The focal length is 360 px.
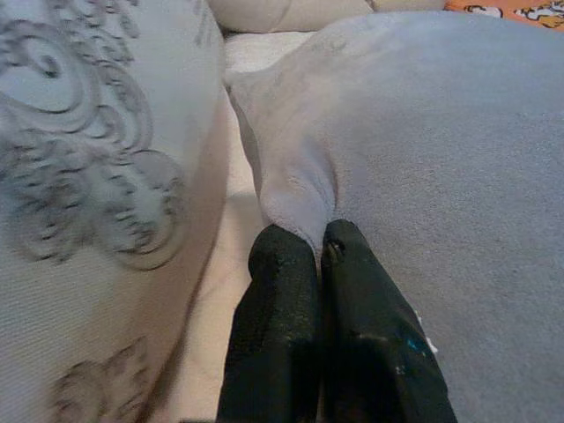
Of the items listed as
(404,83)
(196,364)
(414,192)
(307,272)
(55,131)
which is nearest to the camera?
(307,272)

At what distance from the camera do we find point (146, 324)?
9.10 inches

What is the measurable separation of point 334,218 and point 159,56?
304 millimetres

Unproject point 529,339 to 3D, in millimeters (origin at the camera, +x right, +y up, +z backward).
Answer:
(53, -28, -79)

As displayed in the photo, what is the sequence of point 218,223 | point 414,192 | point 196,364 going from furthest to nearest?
point 218,223, point 196,364, point 414,192

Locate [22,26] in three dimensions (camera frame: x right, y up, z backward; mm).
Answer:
(-145, 102, -196)

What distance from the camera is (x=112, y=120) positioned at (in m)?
0.236

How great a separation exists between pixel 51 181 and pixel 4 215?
2.9 centimetres

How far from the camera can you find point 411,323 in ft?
0.208

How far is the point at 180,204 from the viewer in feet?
0.946

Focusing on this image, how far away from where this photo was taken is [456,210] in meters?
0.102

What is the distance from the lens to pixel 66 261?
182mm

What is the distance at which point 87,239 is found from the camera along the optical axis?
0.642 ft

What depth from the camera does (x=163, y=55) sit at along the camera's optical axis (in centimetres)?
34.4

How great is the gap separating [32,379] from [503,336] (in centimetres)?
18.6

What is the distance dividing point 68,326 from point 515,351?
0.190m

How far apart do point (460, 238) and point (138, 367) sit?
203mm

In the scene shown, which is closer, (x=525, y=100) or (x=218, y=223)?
(x=525, y=100)

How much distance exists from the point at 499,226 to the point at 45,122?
211 mm

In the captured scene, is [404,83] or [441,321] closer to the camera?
[441,321]

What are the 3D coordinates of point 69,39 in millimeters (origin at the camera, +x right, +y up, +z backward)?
(-139, 110, -226)

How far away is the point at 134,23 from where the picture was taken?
310 mm

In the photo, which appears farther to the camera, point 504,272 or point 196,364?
point 196,364
